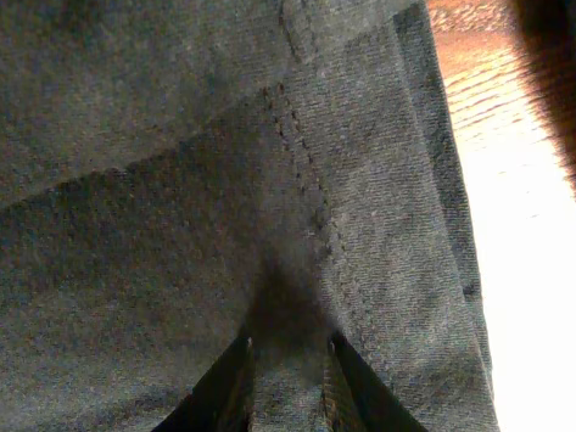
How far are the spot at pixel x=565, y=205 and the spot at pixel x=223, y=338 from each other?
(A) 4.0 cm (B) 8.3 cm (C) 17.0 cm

B

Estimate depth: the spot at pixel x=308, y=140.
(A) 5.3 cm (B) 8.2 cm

B

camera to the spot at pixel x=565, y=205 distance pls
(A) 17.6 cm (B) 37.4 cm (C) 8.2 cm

C

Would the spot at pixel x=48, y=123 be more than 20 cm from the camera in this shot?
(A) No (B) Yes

A

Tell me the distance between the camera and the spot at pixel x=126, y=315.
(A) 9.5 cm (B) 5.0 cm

A

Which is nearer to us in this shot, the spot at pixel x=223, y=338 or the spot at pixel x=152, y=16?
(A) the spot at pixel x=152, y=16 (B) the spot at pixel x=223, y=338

A

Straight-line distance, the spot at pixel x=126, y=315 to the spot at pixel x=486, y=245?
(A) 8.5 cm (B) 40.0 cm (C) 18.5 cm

A

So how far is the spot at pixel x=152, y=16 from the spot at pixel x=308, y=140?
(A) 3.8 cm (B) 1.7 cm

A

